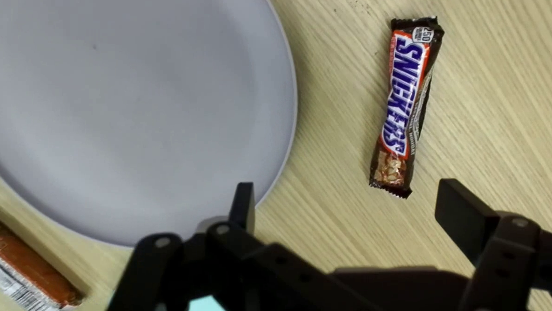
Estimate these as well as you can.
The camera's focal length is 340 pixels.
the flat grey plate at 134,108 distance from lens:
27.3 centimetres
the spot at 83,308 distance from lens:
35.9 centimetres
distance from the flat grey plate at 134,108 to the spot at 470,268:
32.5 centimetres
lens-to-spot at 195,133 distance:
27.7 centimetres
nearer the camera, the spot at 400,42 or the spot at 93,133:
the spot at 400,42
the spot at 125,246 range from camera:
30.5 centimetres
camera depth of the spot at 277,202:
29.8 centimetres
